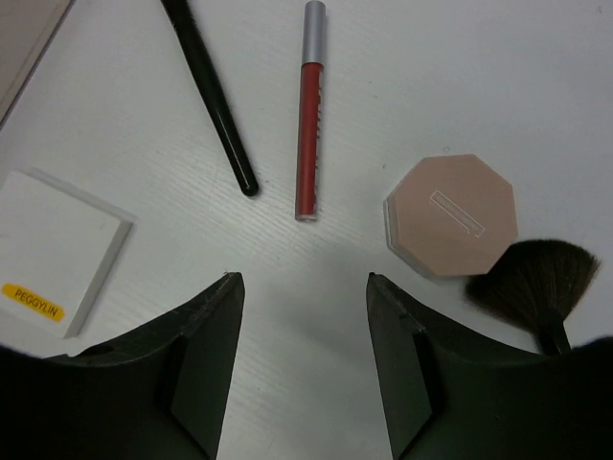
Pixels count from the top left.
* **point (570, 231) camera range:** 0.219 m.
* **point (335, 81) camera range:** 0.230 m.
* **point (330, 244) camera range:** 0.222 m.
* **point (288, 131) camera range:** 0.229 m.
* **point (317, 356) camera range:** 0.218 m.
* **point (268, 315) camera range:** 0.220 m.
